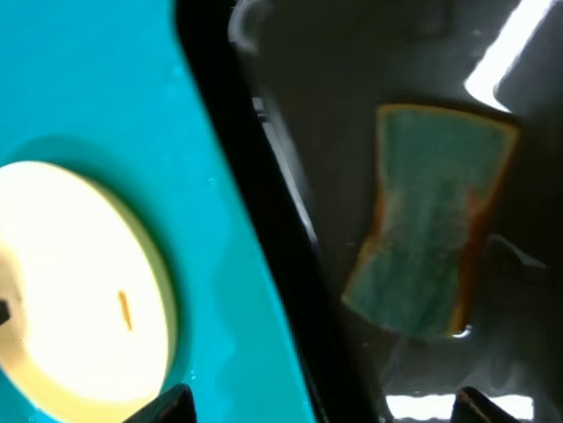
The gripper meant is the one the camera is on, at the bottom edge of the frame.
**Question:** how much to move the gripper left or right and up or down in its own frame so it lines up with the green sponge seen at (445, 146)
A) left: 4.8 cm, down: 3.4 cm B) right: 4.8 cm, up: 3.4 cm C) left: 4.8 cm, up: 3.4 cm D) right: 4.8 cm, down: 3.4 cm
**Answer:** B)

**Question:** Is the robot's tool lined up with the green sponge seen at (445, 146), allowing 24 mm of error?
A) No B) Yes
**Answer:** A)

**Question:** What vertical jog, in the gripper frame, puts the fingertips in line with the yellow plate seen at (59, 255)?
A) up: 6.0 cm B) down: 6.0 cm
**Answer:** B)

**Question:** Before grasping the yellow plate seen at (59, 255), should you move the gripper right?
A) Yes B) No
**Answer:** B)

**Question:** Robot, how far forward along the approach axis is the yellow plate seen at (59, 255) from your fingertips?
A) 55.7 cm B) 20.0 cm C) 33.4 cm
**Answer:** B)

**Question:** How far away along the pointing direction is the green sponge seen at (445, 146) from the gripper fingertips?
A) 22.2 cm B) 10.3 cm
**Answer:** B)

